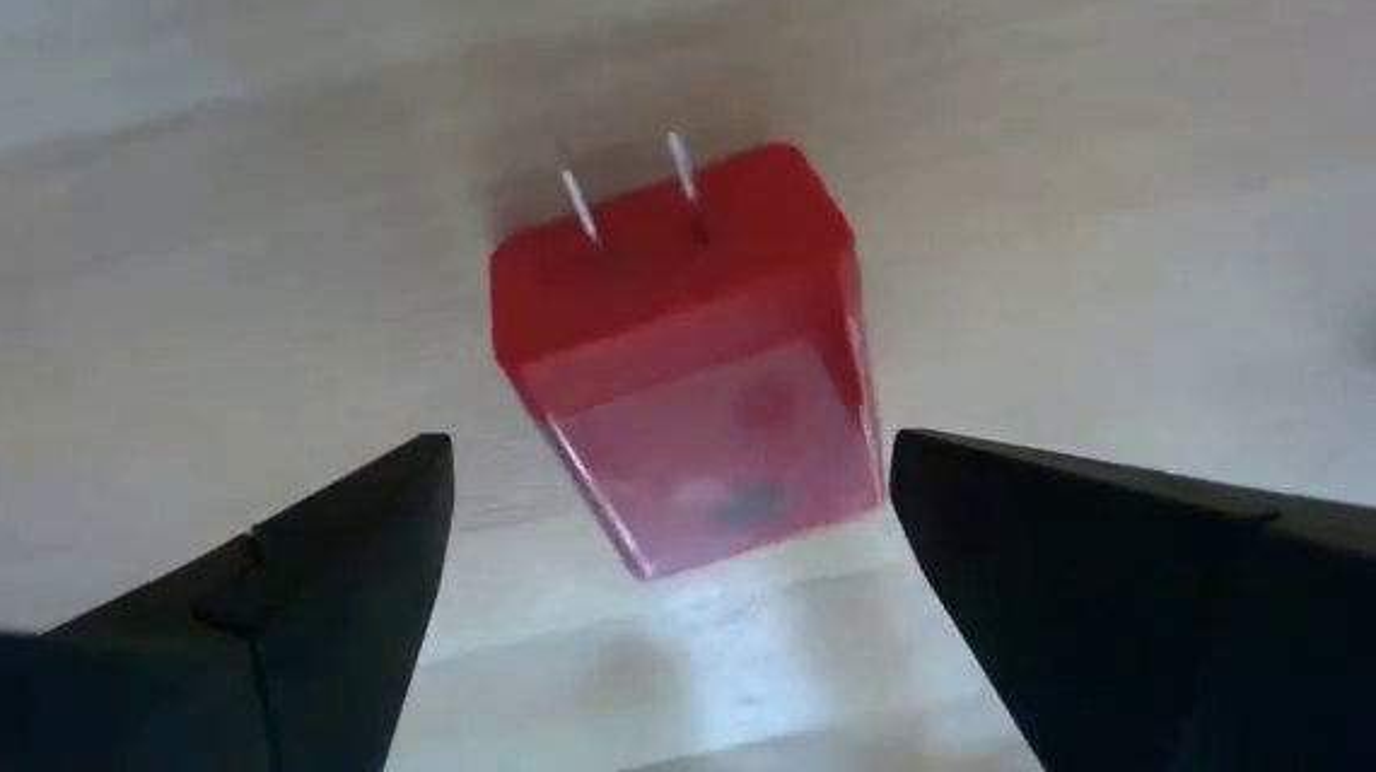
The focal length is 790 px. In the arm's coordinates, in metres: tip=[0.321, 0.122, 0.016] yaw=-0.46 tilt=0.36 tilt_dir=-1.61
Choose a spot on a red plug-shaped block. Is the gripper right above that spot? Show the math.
Red plug-shaped block: at (674, 302)
Spot straight below the gripper: (687, 469)
Offset right in the picture ≈ -0.003 m
Offset up in the picture ≈ 0.026 m
Picture right, in the arm's axes = (cos(yaw), sin(yaw)) = (cos(-0.46), sin(-0.46)) = (0.896, -0.444)
Picture up, in the arm's axes = (-sin(yaw), cos(yaw)) = (0.444, 0.896)
Move = offset right · picture right + offset up · picture up = -0.003 · (0.896, -0.444) + 0.026 · (0.444, 0.896) = (0.009, 0.025) m
Target = tip + move = (0.321, 0.122) + (0.009, 0.025) = (0.330, 0.147) m
Length of the move = √(0.009² + 0.025²) = 0.027 m
Lined up (within 0.02 m)? 0.027 ≥ 0.02, so no
